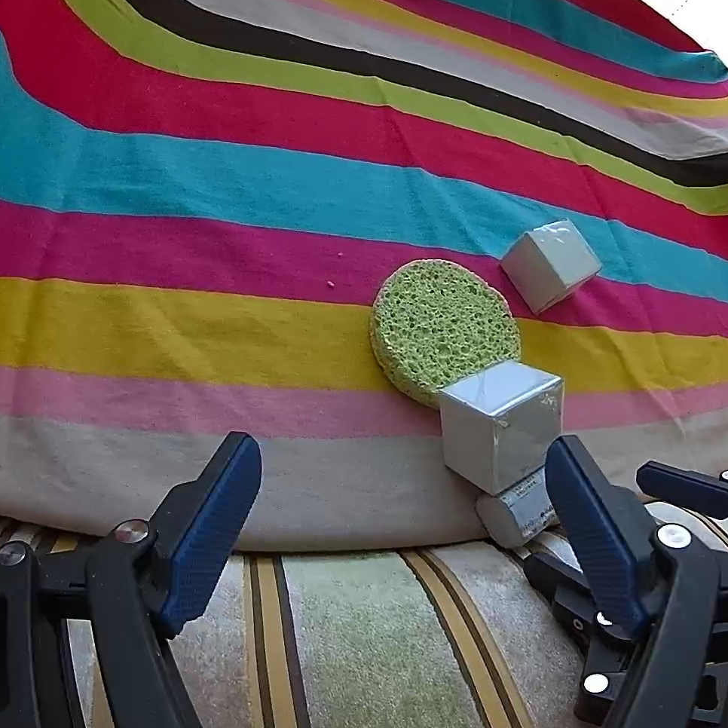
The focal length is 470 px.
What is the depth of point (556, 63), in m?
0.507
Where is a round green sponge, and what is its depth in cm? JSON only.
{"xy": [444, 329], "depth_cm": 22.1}
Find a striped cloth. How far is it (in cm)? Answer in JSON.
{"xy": [182, 169], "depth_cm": 22.8}
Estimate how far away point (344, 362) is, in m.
0.211
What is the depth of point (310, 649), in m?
0.116
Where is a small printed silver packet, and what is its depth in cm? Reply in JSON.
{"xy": [518, 516], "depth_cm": 17.5}
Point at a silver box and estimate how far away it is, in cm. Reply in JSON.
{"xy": [550, 265], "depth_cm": 24.7}
